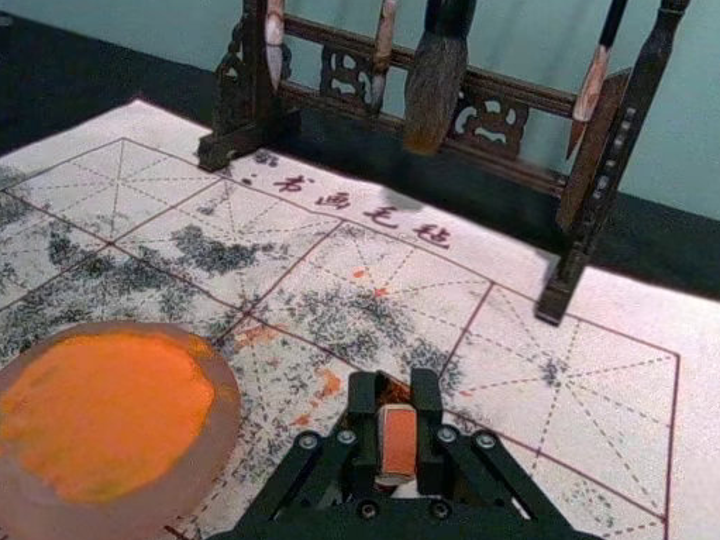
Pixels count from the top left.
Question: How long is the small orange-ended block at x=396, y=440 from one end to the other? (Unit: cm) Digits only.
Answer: 1.9

